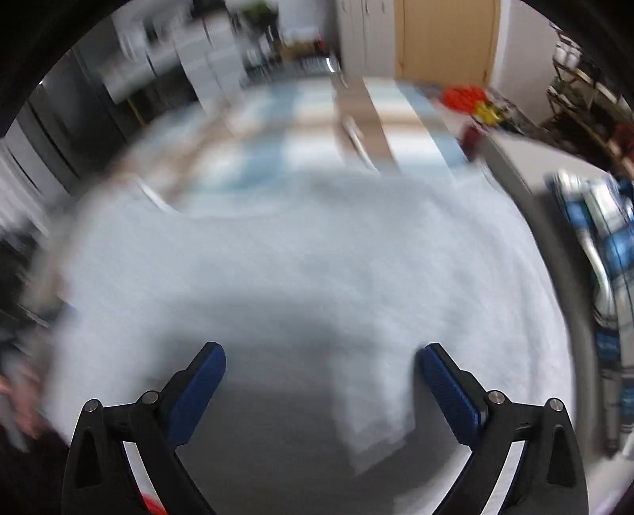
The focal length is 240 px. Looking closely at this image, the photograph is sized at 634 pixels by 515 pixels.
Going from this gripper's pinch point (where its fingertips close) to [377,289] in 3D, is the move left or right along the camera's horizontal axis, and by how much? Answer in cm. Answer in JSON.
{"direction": "right", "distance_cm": 2.8}

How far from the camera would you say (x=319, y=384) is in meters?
0.112

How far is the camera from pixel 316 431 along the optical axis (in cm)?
10.0

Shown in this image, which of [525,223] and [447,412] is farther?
[525,223]

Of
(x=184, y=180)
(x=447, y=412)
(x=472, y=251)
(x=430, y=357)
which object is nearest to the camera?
(x=447, y=412)

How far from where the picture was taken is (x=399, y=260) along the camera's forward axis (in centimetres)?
13.8

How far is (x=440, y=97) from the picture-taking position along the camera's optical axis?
44.53 inches

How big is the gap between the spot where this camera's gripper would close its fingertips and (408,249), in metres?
0.072

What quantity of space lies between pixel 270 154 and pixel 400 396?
28.6 cm

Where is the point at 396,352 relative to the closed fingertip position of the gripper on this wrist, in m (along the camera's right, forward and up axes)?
(0.036, -0.013, -0.003)

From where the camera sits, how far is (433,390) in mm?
95

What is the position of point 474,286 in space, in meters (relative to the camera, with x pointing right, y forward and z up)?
(0.087, 0.124, -0.007)

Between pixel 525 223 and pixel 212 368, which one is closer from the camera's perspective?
pixel 212 368

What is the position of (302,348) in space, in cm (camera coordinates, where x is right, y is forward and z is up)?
(-1.1, 12.2, -3.7)

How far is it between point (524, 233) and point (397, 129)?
230mm

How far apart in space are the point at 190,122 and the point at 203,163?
224mm

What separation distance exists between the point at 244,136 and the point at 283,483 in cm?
38.8

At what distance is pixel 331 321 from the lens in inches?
5.03

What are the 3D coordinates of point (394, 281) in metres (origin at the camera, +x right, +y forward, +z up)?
(0.039, 0.134, -0.003)

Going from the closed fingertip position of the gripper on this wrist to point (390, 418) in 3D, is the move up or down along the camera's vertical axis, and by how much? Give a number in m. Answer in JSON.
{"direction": "down", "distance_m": 0.032}

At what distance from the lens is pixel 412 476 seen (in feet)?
0.274

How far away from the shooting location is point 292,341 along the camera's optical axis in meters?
0.124

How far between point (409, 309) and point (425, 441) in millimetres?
71

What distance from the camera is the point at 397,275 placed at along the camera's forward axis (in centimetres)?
13.5

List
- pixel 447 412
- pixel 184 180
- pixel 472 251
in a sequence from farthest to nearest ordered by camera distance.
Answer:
pixel 184 180 → pixel 472 251 → pixel 447 412

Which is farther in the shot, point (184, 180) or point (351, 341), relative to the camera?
point (184, 180)

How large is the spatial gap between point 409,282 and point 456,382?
65mm
